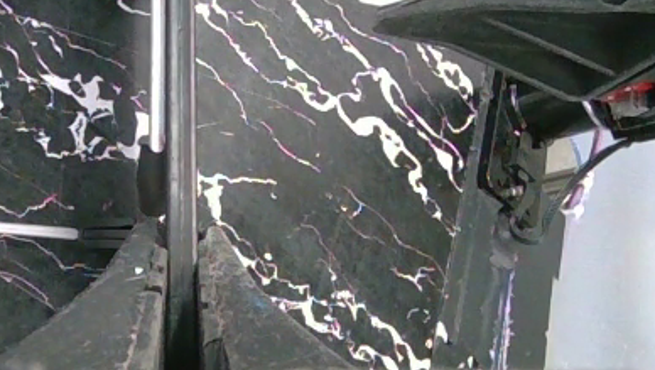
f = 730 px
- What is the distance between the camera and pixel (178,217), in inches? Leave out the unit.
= 4.7
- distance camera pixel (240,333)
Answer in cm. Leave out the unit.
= 8.6
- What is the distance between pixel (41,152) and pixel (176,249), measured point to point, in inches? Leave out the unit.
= 8.7
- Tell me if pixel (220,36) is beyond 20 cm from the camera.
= yes
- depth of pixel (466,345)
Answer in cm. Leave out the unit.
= 51.5
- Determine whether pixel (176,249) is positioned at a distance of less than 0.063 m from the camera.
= no
